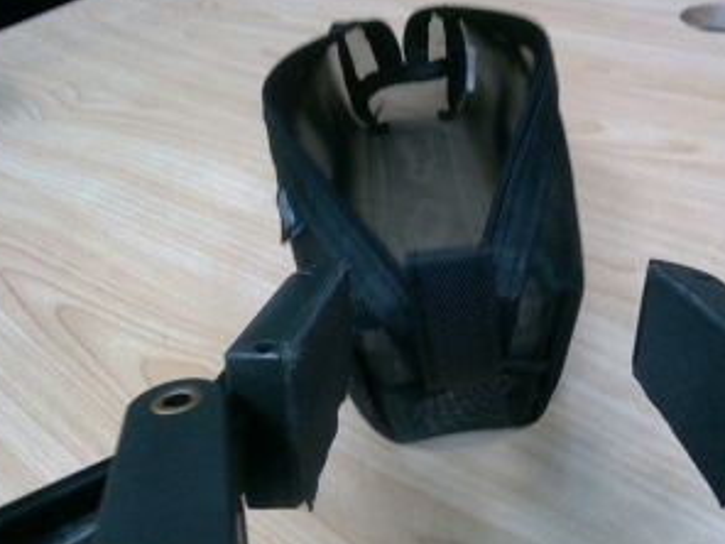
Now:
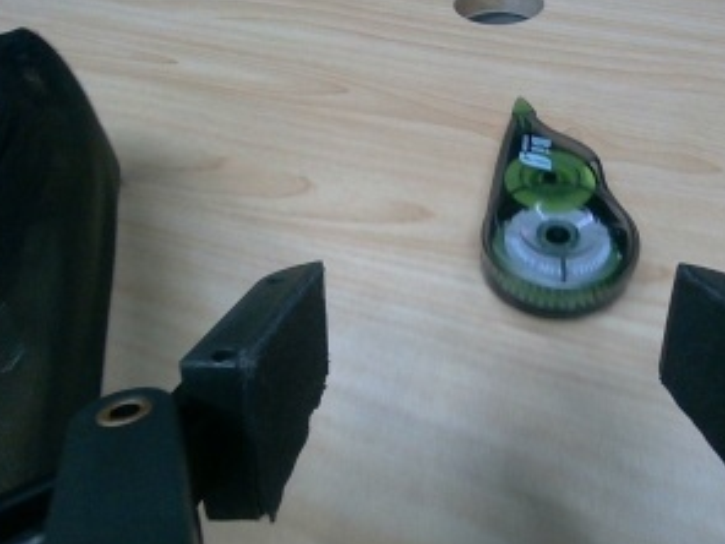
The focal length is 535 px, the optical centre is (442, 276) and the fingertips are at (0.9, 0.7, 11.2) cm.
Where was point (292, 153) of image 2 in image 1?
[581, 108]
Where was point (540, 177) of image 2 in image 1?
out of view
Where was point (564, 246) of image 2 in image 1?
out of view
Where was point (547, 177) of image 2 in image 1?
out of view
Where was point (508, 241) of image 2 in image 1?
out of view
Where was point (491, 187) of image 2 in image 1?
out of view
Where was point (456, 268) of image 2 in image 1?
out of view
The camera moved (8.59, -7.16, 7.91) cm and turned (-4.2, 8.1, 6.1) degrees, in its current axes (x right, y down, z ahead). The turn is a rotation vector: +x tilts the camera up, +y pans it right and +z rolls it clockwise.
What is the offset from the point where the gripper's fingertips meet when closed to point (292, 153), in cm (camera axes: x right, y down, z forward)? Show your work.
In image 1: (581, 108)
Lens distortion: small
With the camera's turn undone = (581, 108) rotated by (4.2, -8.1, -6.1) degrees = (485, 58)
Disparity in x = 485 - 292 = 193 px
Pixels from centre = 485 - 442 = 43 px
Depth = (focal length · move right - pixels from centre · move ahead) / disparity = (535 · 8.59 - 43 · 7.91) / 193 = (4595.65 - 340.13) / 193 = 4255.52 / 193 = 22.0 cm
Right of the camera = (x - centre x) · depth / focal length = (292 - 442) · 22.0 / 535 = -6.2 cm
Down from the camera = (y - centre y) · depth / focal length = (153 - 276) · 22.0 / 535 = -5.1 cm
Offset = (right, down, depth) - fingertips = (-6.2, -5.1, 22.0) - (0.9, 0.7, 11.2) = (-7.1, -5.8, 10.8) cm
Between the fingers? no
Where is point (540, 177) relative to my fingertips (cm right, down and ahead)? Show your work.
In image 1: out of view, so can't triangulate
Depth ≈ 18.2 cm
Right of the camera = (x - centre x) · depth / focal length = (540 - 442) · 18.2 / 535 = 3.3 cm
Down from the camera = (y - centre y) · depth / focal length = (177 - 276) · 18.2 / 535 = -3.4 cm
Offset = (right, down, depth) - fingertips = (3.3, -3.4, 18.2) - (0.9, 0.7, 11.2) = (2.4, -4.1, 7.0) cm
Between the fingers? no
